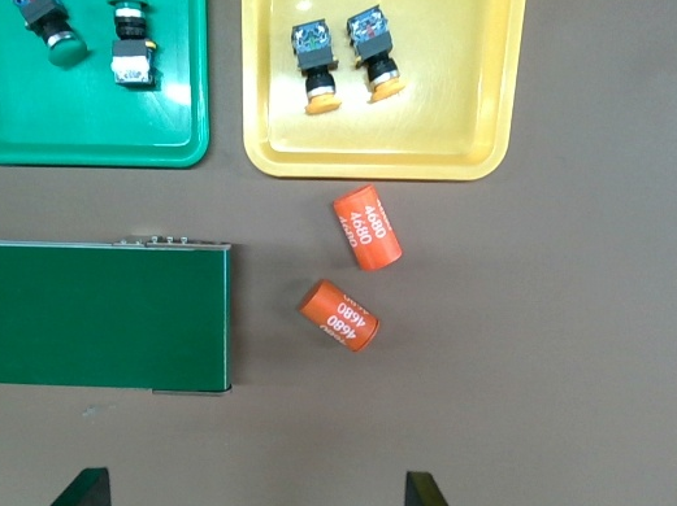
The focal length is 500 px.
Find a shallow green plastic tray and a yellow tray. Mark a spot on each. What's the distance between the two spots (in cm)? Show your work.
Shallow green plastic tray: at (27, 112), depth ≈ 52.2 cm
Yellow tray: at (443, 130), depth ≈ 52.2 cm
Difference across the image ≈ 43.5 cm
Depth difference = 52.2 - 52.2 = 0.0 cm
Total distance = √(difference across the image² + depth difference²) = √(43.5² + 0.0²) = 43.5 cm
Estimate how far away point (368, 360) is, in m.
0.593
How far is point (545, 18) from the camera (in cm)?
49.3
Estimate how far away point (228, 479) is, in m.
0.639
